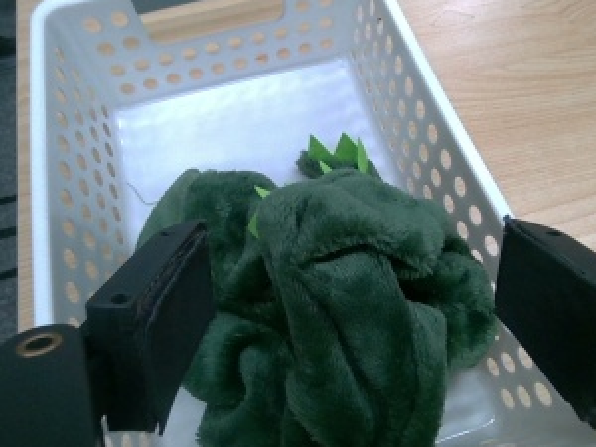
If I'm looking through this camera, how far away is the spot at (583, 144)? Answer in a sentence.
The camera sees the spot at (583, 144) at a depth of 255 millimeters.
Which one is deeper in the image, the spot at (2, 58) or the spot at (231, 440)? Answer in a sentence.
Seen from the camera, of the spot at (231, 440) and the spot at (2, 58) the further one is the spot at (2, 58).
Not the pixel distance, the real one: how far is the spot at (583, 144) from the spot at (114, 225)? Answer in a sentence.
Between the spot at (583, 144) and the spot at (114, 225), the distance is 273 millimeters.
the depth at the spot at (503, 38)? Answer in a sentence.
The photo places the spot at (503, 38) at a depth of 291 millimeters.
